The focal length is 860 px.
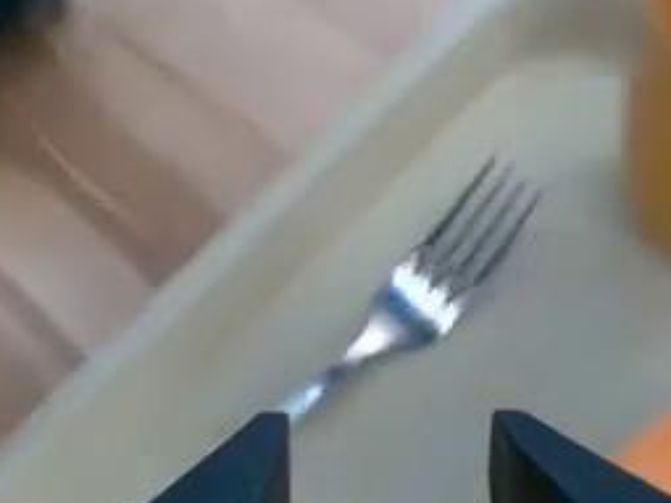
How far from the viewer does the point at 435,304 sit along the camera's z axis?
0.275m

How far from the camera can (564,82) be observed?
1.011 ft

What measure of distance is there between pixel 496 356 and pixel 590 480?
0.605 ft

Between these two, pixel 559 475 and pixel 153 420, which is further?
pixel 153 420

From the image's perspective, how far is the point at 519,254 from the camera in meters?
0.280

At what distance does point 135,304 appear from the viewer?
0.293 m

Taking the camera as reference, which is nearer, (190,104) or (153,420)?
(153,420)

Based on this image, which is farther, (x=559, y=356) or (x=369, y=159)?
(x=369, y=159)

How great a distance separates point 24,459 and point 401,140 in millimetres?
160

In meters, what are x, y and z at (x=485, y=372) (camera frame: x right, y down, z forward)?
(0.046, 0.038, 0.264)

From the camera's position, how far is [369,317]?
0.277 metres

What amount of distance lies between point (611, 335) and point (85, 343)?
172mm

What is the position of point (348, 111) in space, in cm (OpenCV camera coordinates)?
(0.5, -5.1, 31.7)

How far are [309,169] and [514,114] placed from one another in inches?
3.05

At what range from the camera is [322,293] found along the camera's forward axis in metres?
0.283

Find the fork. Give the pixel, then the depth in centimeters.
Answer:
(417, 304), 27.6 centimeters

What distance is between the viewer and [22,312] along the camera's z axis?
30.0 centimetres

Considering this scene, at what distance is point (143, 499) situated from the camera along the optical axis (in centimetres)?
26.0
